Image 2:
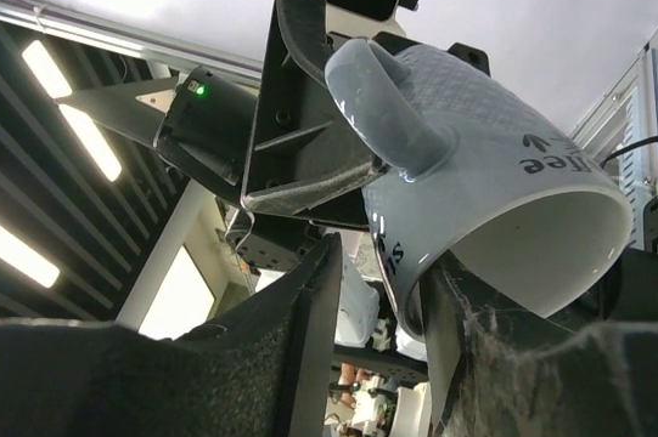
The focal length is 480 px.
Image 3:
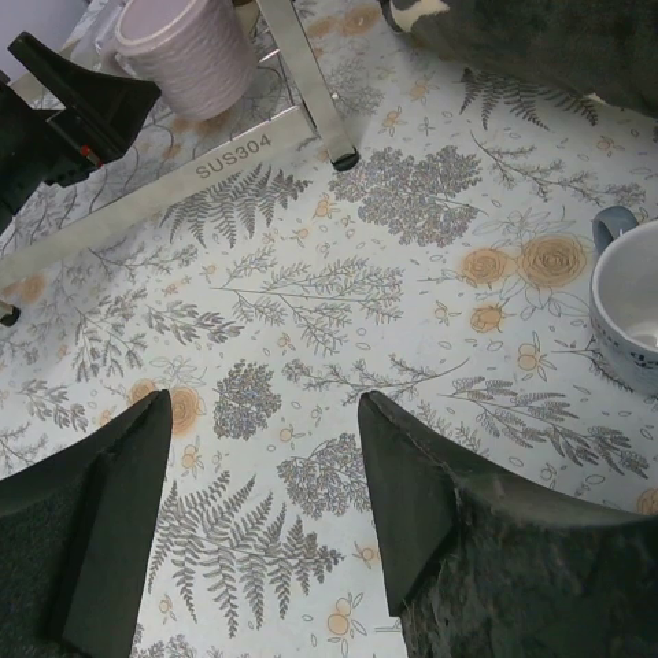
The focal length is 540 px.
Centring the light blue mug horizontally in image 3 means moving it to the left.
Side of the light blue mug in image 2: right.
